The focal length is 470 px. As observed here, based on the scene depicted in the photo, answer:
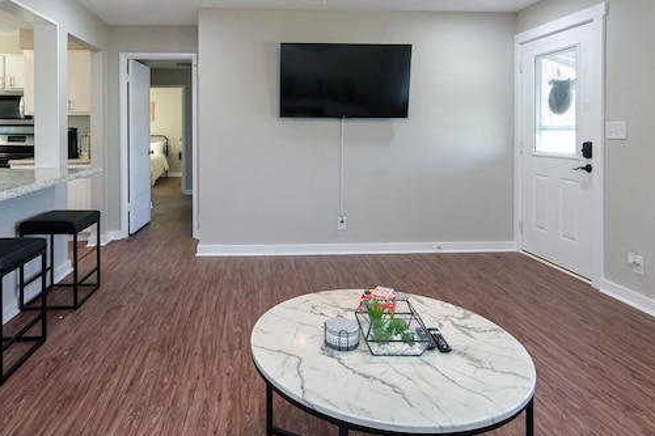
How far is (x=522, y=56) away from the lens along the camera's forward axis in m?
4.65

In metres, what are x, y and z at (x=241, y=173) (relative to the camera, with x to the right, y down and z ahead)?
(-0.86, -0.45, 4.69)

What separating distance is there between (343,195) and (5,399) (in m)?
3.27

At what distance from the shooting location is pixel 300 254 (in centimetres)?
481

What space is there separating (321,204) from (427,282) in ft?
4.64

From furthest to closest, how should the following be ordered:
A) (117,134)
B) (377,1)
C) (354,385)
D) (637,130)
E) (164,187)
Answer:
(164,187) > (117,134) > (377,1) > (637,130) > (354,385)

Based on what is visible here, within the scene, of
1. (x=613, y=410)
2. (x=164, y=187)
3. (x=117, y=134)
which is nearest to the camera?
(x=613, y=410)

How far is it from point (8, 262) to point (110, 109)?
337cm

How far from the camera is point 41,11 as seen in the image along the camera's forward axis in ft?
11.6

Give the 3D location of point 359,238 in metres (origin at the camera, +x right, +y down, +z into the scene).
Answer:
(0.33, 0.21, 4.88)

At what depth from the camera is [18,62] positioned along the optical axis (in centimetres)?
567

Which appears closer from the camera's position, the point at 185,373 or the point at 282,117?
the point at 185,373

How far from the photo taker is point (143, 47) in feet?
17.0

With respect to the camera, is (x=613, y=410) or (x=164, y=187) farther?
(x=164, y=187)

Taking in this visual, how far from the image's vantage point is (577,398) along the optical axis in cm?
219

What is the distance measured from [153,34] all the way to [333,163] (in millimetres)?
2523

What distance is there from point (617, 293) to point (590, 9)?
7.25ft

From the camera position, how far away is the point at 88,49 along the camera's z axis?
488 centimetres

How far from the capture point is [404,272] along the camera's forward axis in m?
4.20

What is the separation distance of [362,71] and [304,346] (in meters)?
3.44

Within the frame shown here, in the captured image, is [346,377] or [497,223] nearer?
[346,377]

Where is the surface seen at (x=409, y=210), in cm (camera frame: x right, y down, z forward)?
(85, -9, 488)

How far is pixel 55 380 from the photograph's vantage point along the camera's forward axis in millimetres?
2341
